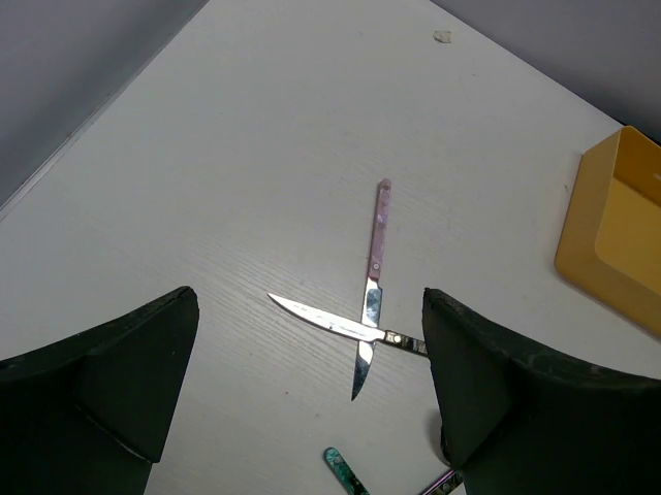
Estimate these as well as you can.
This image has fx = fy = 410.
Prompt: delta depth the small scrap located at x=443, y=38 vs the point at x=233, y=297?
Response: 18 cm

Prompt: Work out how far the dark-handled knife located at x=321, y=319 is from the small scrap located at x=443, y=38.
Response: 43 cm

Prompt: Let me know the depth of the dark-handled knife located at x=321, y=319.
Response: 39 cm

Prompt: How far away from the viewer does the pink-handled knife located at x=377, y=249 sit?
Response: 43 cm

